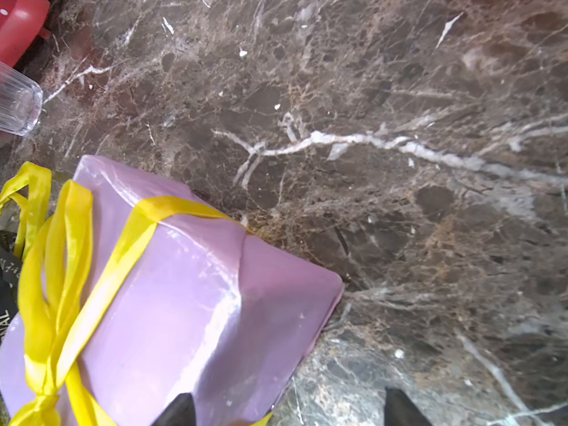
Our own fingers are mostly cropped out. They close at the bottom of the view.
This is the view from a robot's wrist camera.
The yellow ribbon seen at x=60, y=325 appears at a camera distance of 13.0 centimetres.
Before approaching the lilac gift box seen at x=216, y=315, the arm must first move 2.5 centimetres left and 2.0 centimetres up.
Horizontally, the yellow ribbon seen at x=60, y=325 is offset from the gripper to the left.
